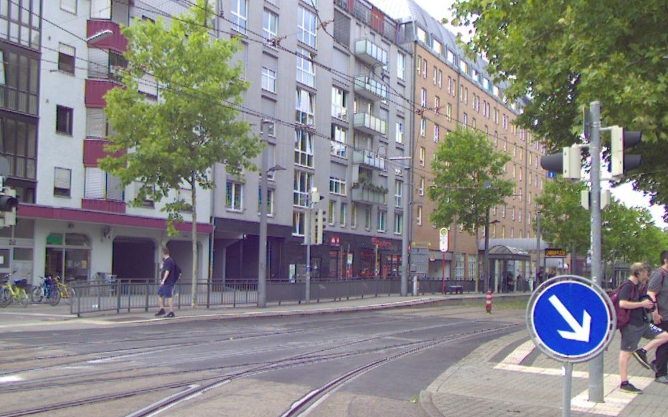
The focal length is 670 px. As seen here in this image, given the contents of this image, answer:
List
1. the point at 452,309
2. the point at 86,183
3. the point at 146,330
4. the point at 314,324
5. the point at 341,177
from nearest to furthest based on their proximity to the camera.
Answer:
the point at 146,330
the point at 314,324
the point at 452,309
the point at 86,183
the point at 341,177

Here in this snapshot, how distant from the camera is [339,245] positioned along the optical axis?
47.3m

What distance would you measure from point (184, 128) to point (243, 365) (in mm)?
11859

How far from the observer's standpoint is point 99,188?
101ft

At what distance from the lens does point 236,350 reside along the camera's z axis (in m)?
11.3

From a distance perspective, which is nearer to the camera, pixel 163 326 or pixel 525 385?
pixel 525 385

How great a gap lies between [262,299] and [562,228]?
44.0 m

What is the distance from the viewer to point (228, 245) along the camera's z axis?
41973 millimetres

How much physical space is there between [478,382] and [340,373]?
1.86m

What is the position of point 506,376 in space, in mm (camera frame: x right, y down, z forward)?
(2477, 2347, 9832)

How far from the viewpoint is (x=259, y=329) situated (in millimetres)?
15379

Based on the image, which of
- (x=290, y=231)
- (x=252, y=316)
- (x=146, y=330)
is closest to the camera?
(x=146, y=330)

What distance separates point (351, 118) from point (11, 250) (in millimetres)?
31880

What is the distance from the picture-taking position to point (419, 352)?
40.2 feet

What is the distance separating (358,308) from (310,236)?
4.18m

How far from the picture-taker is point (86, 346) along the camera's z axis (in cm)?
1096

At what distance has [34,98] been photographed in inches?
1140

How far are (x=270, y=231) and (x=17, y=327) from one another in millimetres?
30674

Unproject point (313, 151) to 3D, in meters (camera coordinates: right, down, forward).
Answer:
(-1.61, -4.01, 49.10)

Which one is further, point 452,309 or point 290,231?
point 290,231

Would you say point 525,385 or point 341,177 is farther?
point 341,177

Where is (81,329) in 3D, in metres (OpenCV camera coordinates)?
(-5.47, 2.51, 13.78)

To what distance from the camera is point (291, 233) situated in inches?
1827
